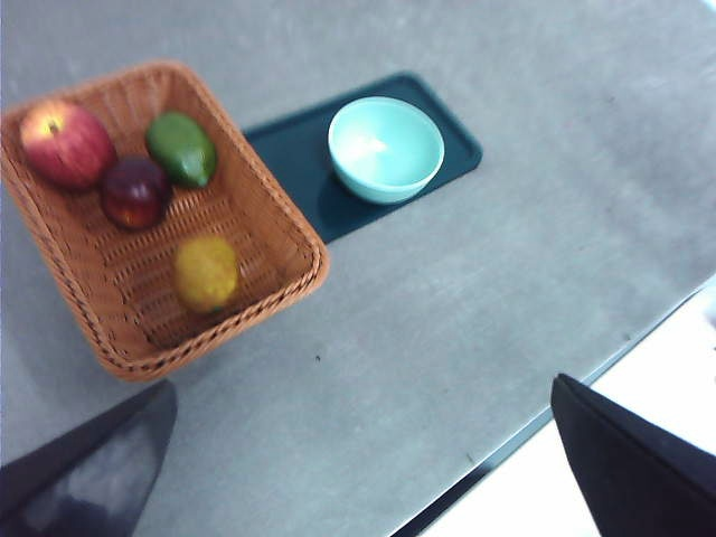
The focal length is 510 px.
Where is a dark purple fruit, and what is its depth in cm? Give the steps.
Position in the image: (135, 191)
Edges: (122, 227), (147, 158)
Size in the image = sqrt((147 - 122)^2 + (227 - 158)^2) = 73 px
Physical size ≈ 6.4 cm
Depth = focal length * physical size / size in the image = 510 * 6.4 / 73 = 44.7 cm
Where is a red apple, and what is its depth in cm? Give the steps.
Position in the image: (65, 143)
Edges: (39, 173), (91, 114)
Size in the image = sqrt((91 - 39)^2 + (173 - 114)^2) = 79 px
Physical size ≈ 6.7 cm
Depth = focal length * physical size / size in the image = 510 * 6.7 / 79 = 43.3 cm
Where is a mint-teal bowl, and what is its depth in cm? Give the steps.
Position in the image: (386, 148)
Edges: (343, 107), (423, 187)
Size in the image = sqrt((423 - 343)^2 + (187 - 107)^2) = 113 px
Physical size ≈ 12.4 cm
Depth = focal length * physical size / size in the image = 510 * 12.4 / 113 = 56.0 cm
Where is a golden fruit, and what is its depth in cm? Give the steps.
Position in the image: (207, 272)
Edges: (204, 234), (209, 312)
Size in the image = sqrt((209 - 204)^2 + (312 - 234)^2) = 78 px
Physical size ≈ 6.7 cm
Depth = focal length * physical size / size in the image = 510 * 6.7 / 78 = 43.8 cm
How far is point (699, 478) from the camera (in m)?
0.08
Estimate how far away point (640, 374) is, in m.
0.51
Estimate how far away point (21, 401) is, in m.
0.40
